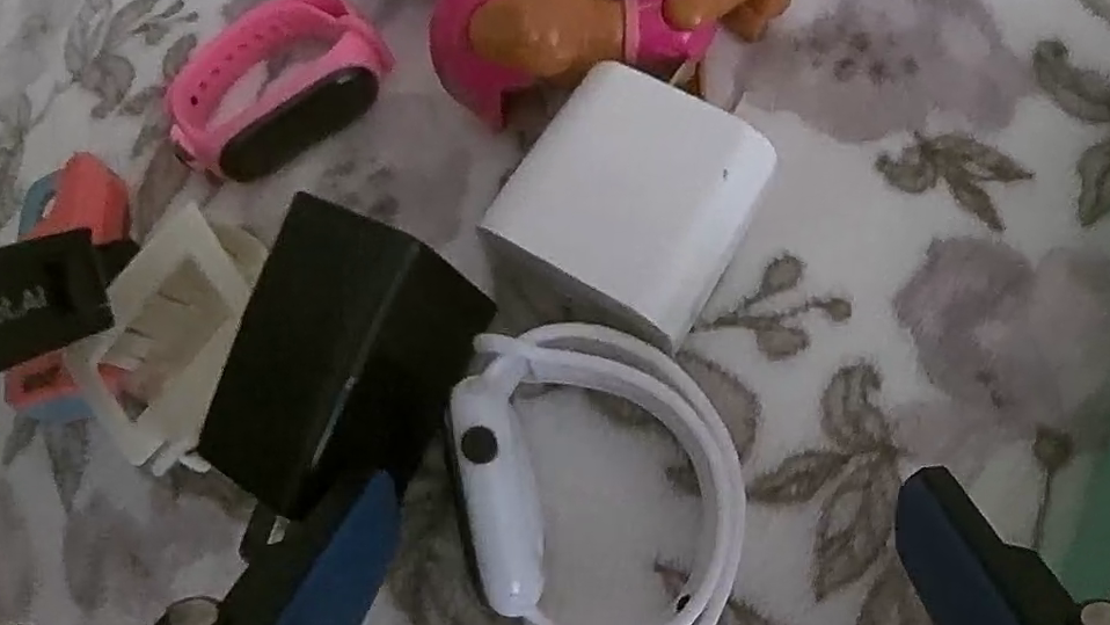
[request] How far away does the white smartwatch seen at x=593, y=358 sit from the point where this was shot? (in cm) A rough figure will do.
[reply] 12 centimetres from the camera.
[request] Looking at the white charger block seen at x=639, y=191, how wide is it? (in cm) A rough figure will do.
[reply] Maybe 4 centimetres.
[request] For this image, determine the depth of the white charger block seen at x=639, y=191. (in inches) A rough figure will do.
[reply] Approximately 5 inches.
